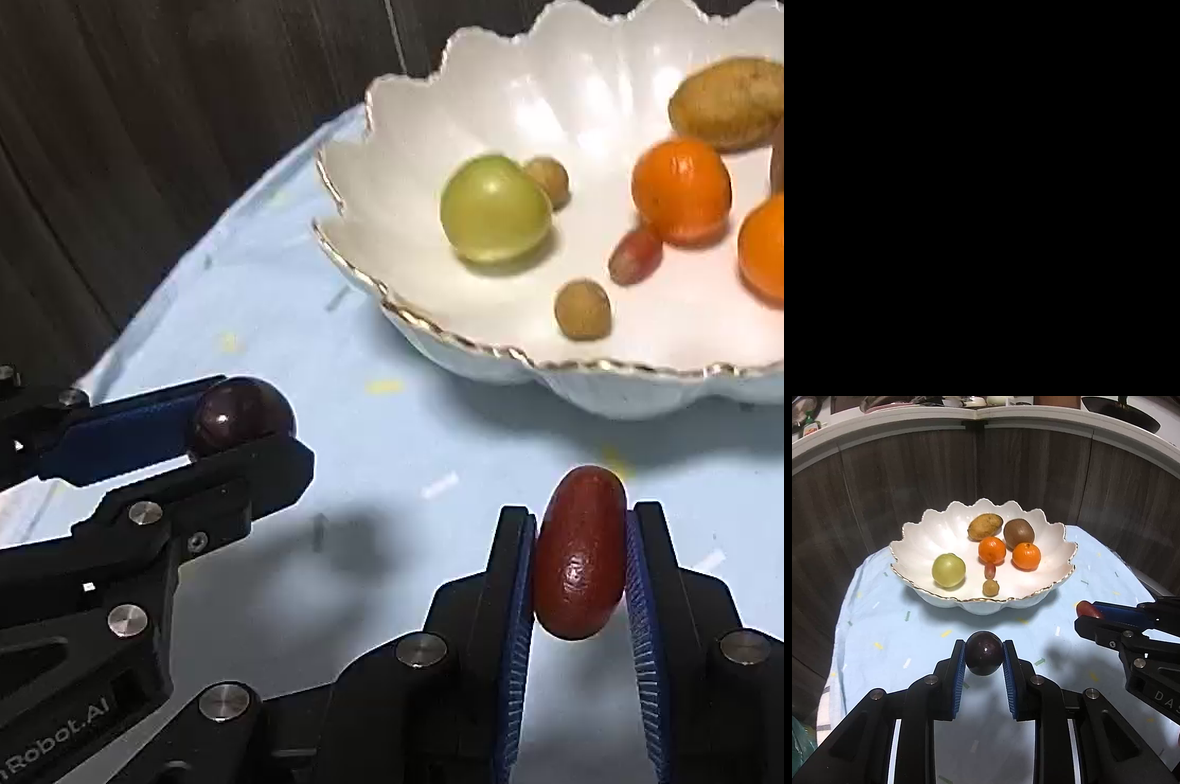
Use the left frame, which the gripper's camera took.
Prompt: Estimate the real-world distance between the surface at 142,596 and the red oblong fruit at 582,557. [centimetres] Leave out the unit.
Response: 7.7

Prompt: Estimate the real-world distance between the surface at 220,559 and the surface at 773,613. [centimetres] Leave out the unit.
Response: 19.7

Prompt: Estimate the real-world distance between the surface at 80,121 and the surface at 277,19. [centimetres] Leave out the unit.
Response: 20.9

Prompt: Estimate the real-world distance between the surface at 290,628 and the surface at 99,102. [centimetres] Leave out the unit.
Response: 50.4

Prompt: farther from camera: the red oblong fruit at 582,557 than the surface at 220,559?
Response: no

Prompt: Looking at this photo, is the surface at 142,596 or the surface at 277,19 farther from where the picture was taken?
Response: surface at 277,19

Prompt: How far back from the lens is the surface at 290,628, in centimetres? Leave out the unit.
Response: 21.8

